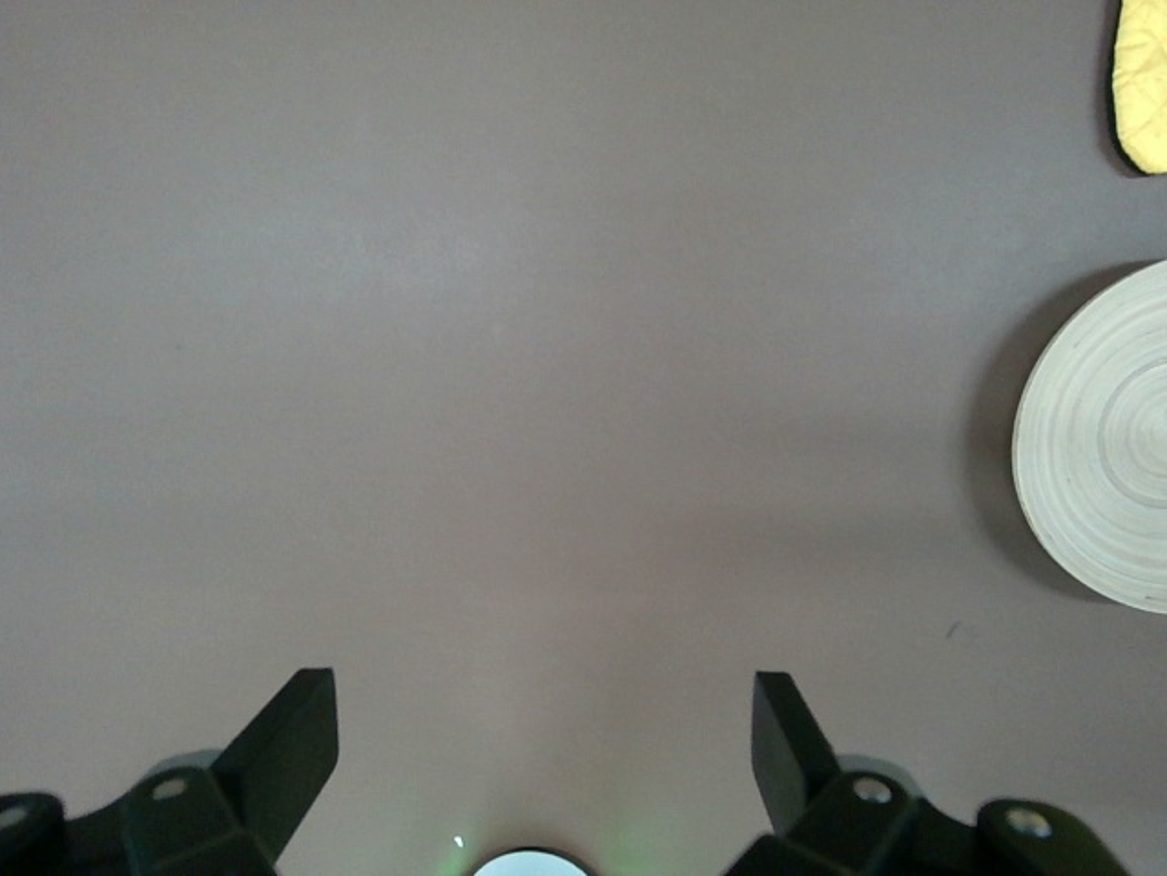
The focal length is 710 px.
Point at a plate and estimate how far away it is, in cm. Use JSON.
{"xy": [1091, 415], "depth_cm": 60.1}
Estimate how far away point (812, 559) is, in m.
0.644
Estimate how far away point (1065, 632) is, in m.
0.647
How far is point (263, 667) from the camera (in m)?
0.685
